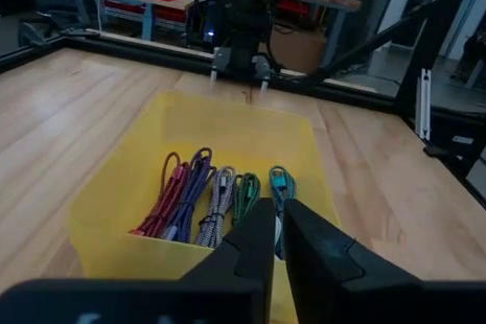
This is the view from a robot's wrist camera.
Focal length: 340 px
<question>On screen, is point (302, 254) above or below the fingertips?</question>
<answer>below</answer>
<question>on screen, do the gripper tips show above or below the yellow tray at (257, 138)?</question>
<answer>below</answer>
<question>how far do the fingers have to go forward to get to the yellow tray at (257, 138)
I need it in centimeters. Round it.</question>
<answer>31</answer>
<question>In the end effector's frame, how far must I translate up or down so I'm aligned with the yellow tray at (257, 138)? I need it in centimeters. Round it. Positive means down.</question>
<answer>7</answer>
